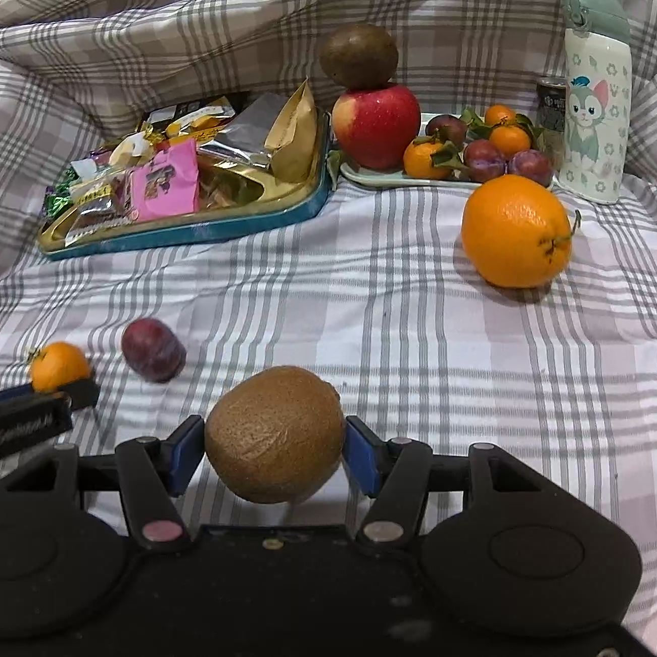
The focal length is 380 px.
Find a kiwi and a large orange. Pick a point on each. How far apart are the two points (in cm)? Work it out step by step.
Kiwi: at (276, 432), depth ≈ 11.1 cm
Large orange: at (517, 233), depth ≈ 16.1 cm
Gap across the image ≈ 14.9 cm
Depth gap = 16.1 - 11.1 = 5.0 cm
Straight-line distance = √(gap across the image² + depth gap²) = √(14.9² + 5.0²) = 15.7 cm
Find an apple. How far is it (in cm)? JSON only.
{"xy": [374, 124], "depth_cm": 25.3}
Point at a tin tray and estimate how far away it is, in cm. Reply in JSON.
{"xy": [270, 203], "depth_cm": 26.1}
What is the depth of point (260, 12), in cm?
24.4
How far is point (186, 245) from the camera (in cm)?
29.9
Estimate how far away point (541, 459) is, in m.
0.14
